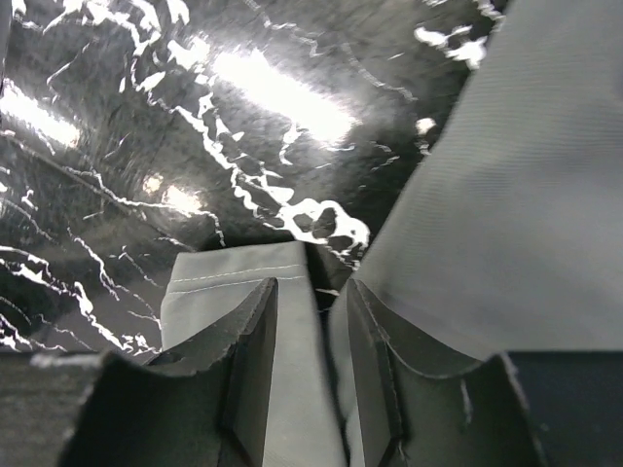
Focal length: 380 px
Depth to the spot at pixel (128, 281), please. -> 8.7 in
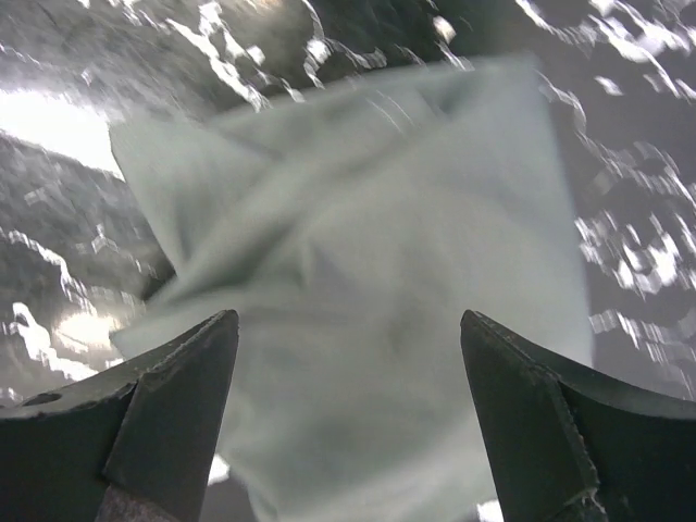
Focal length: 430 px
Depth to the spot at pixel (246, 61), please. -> 6.7 in
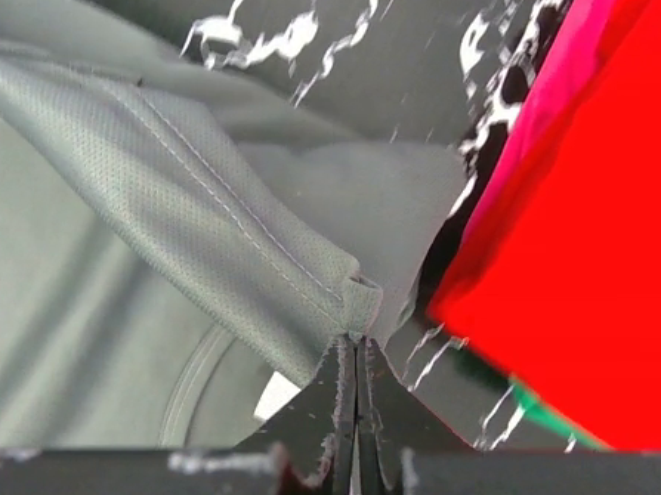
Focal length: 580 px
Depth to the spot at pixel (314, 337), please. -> 6.4 in
